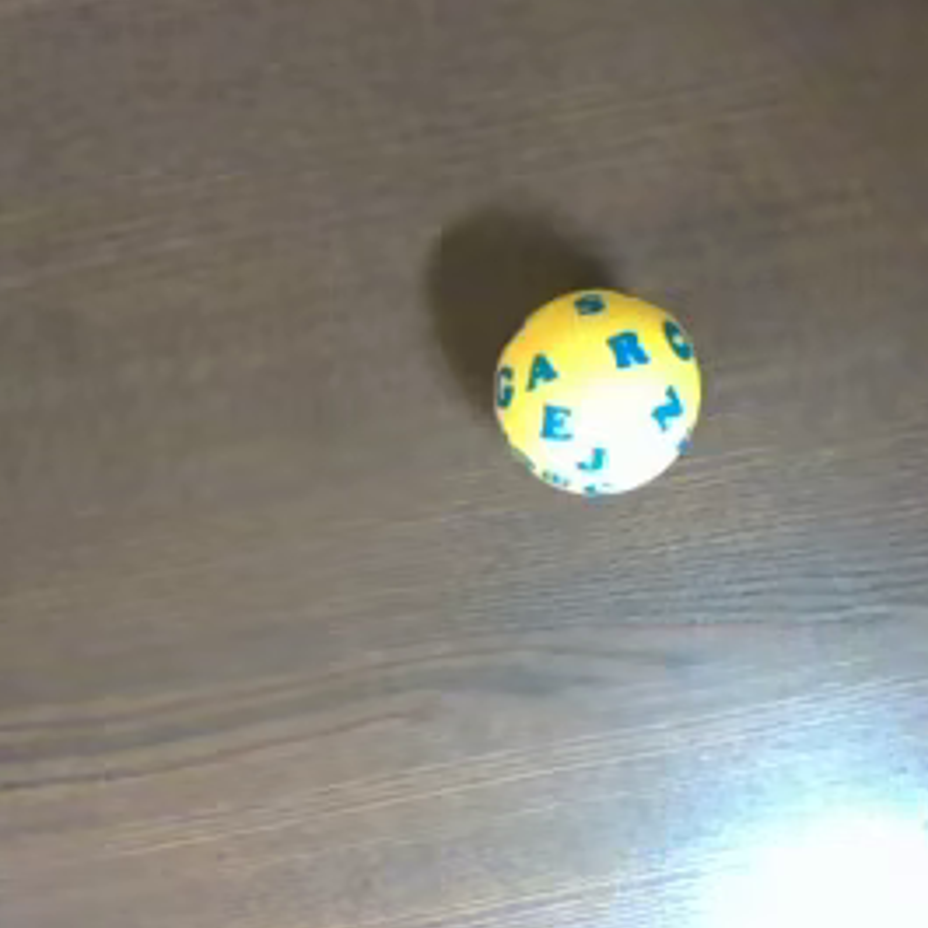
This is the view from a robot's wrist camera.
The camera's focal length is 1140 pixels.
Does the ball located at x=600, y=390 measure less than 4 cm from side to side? No.
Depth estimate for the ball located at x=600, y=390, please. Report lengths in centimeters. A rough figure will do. 34 cm.
